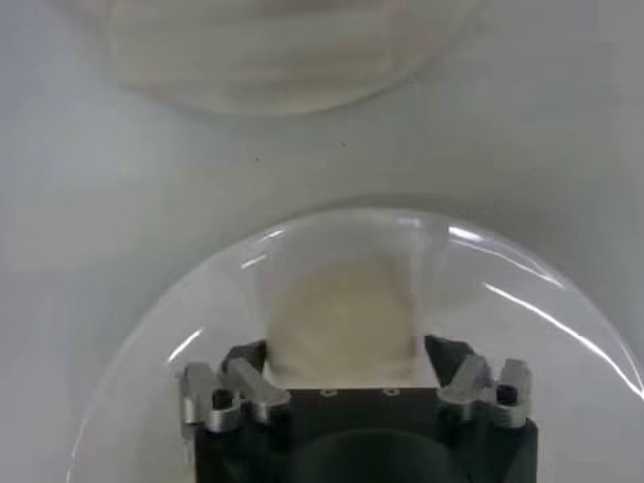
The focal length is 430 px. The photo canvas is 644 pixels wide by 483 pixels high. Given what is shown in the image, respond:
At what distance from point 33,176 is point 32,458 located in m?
0.16

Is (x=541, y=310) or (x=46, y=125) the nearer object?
(x=541, y=310)

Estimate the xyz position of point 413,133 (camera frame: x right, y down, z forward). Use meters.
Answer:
(0.054, -0.064, 0.255)

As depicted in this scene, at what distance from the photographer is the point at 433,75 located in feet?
0.85

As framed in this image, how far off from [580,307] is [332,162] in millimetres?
155

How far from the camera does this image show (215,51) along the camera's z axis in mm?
257

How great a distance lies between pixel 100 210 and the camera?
254 millimetres

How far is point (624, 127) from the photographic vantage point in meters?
0.25

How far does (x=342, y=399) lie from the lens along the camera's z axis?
0.15m

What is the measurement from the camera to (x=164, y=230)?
0.829 feet

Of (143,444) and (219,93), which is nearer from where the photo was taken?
(143,444)

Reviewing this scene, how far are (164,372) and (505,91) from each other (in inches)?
9.86

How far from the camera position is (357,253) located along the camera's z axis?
227mm

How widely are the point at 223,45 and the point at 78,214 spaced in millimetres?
131

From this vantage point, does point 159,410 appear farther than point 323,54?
No

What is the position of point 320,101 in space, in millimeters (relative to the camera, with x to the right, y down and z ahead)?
(-1, -82, 255)

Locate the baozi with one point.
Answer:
[340, 322]

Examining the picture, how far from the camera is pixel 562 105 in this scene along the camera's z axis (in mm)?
255
